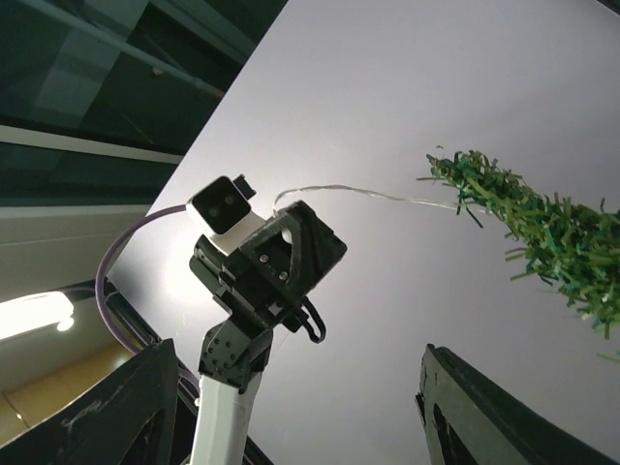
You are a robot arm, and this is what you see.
(1) How distant is the surface at column 181, row 295 from the surface at column 441, row 246?
[A] 1136mm
[B] 557mm
Solution: [B] 557mm
(2) Need depth of the surface at column 441, row 246 from the camera.
[A] 334mm
[B] 654mm
Solution: [B] 654mm
(3) At what distance from the camera does the surface at column 355, row 183 appear?
[A] 692mm
[B] 425mm
[C] 1127mm
[D] 261mm
Solution: [A] 692mm
(4) How far is the surface at column 437, row 276 to the surface at column 355, row 183?
[A] 220mm
[B] 342mm
[C] 91mm
[D] 142mm
Solution: [A] 220mm
(5) Report the depth value at the surface at column 417, row 294.
[A] 422mm
[B] 676mm
Solution: [B] 676mm
